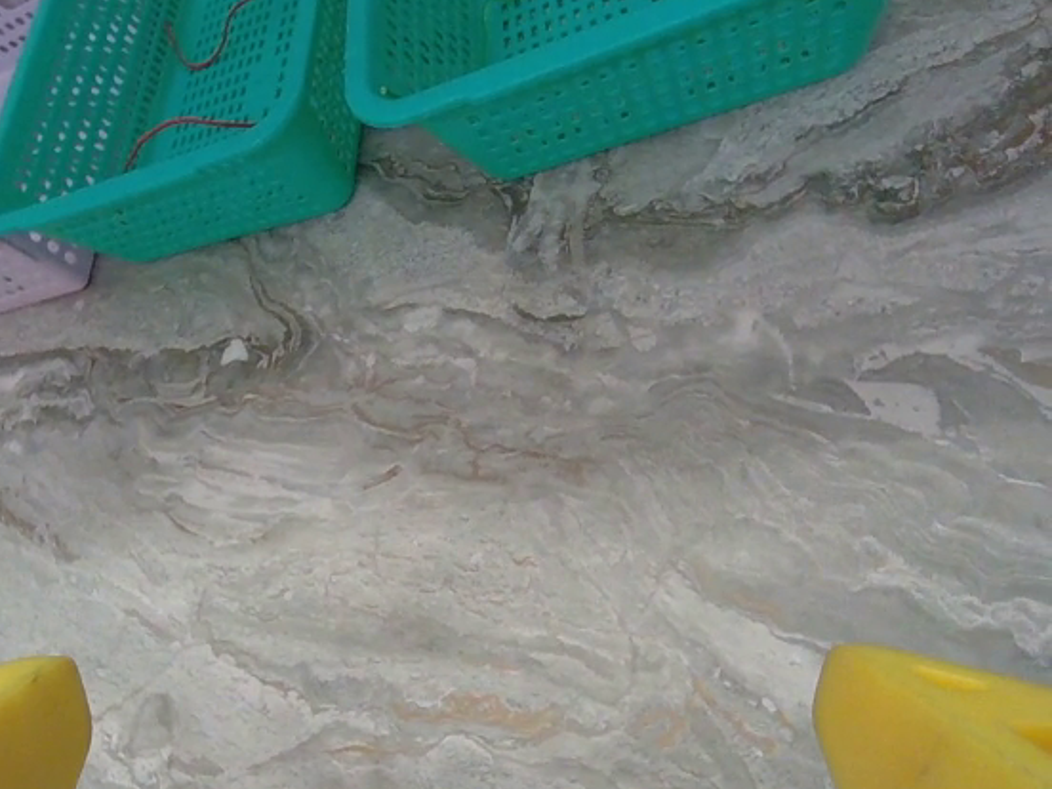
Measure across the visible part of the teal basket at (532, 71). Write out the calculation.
Actual size ≈ 23.7 cm
Edge pixels: (347, 63), (852, 63)
Size in pixels = 852 − 347 = 505 px
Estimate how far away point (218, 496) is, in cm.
43.5
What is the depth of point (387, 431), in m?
0.399
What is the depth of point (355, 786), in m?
0.337
